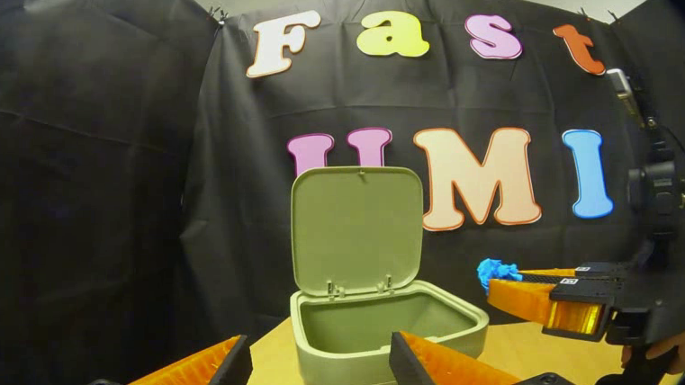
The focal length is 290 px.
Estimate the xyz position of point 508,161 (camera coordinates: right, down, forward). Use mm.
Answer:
(455, -101, 693)

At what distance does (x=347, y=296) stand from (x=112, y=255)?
0.586 meters

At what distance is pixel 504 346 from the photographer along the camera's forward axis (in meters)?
0.524

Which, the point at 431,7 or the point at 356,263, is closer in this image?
the point at 356,263

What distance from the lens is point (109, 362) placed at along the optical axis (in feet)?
1.379

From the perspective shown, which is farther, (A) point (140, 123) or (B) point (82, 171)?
(A) point (140, 123)

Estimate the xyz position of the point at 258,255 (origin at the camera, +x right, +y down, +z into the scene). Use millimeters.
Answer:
(-275, 237, 899)

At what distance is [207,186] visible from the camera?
0.892 metres

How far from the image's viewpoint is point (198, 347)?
825mm

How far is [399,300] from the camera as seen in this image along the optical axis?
0.407 m

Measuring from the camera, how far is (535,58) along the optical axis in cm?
68.1

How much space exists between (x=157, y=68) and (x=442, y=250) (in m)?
1.012

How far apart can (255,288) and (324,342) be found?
60.3cm

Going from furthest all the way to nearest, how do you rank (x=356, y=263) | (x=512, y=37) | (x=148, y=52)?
1. (x=512, y=37)
2. (x=148, y=52)
3. (x=356, y=263)

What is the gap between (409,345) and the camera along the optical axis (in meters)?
0.121

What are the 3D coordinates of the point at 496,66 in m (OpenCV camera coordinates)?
(0.484, -0.450, 0.723)

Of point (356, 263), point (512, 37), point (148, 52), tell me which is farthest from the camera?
point (512, 37)

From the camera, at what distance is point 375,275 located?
406 mm

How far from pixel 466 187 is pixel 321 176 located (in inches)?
19.58

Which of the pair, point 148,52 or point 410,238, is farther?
point 148,52

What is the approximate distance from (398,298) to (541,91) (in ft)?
2.637

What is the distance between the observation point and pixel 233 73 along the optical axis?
35.11 inches

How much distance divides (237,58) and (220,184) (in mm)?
528
